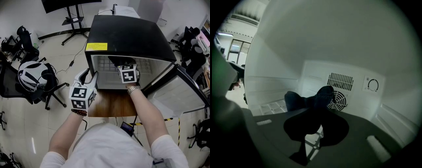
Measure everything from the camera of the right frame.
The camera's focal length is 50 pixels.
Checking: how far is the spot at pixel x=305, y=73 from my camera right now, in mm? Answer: 220 mm
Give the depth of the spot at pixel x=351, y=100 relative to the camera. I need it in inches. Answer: 5.8 in
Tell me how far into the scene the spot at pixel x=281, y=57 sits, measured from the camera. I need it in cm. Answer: 12.4 cm
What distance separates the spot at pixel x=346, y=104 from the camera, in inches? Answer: 5.9 in
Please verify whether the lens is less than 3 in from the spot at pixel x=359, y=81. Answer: Nope
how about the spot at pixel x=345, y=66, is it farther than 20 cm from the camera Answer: Nope
